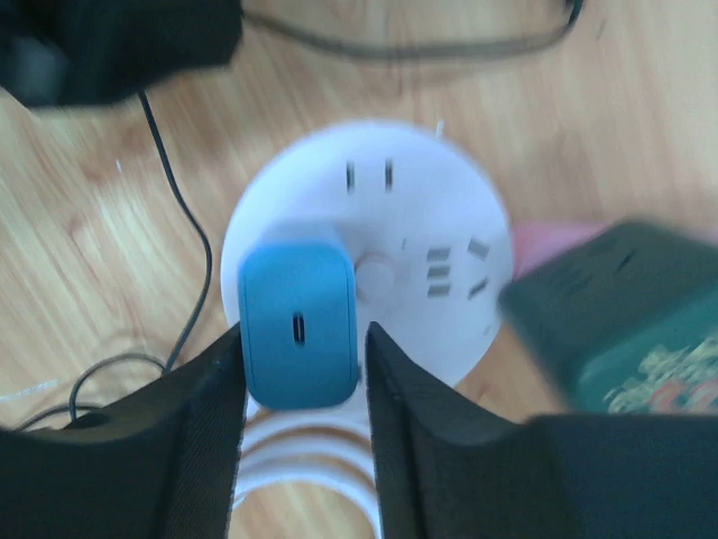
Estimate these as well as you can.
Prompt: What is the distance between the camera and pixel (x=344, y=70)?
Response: 17.6 centimetres

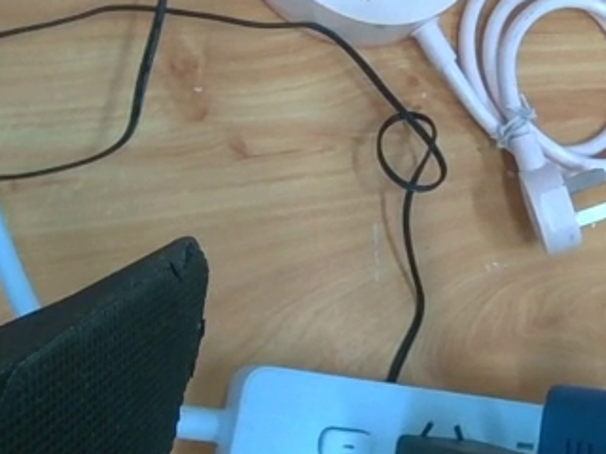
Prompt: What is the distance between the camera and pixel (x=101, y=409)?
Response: 11.1 centimetres

